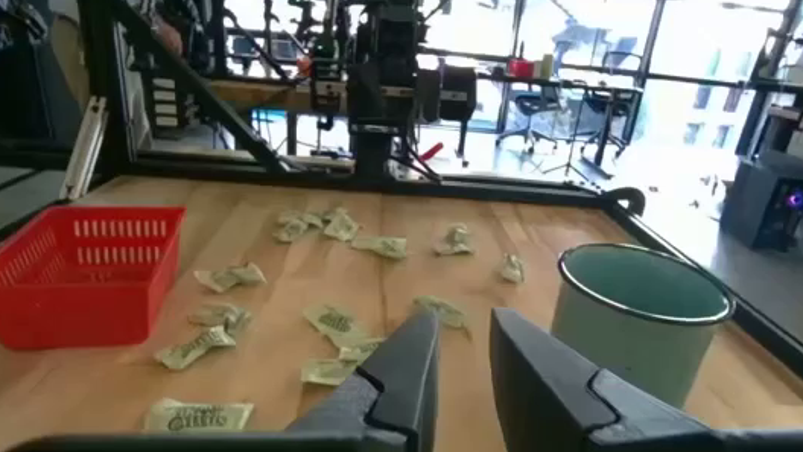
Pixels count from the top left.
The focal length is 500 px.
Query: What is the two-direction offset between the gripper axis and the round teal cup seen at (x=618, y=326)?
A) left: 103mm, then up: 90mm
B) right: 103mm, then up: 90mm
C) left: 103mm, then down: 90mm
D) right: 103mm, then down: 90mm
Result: D)
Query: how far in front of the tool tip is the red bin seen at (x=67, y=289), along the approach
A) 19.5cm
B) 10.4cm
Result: A)
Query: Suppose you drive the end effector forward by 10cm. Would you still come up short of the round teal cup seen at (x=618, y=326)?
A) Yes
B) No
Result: A)
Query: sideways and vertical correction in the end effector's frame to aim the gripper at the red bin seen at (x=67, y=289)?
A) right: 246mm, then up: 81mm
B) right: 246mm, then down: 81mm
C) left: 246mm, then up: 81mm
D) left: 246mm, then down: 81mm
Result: D)
